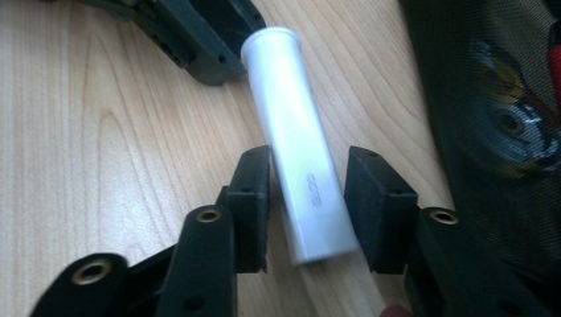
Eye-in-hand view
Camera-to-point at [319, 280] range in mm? 100
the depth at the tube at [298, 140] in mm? 97
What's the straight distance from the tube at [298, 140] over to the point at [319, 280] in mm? 49
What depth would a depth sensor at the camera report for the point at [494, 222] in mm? 106
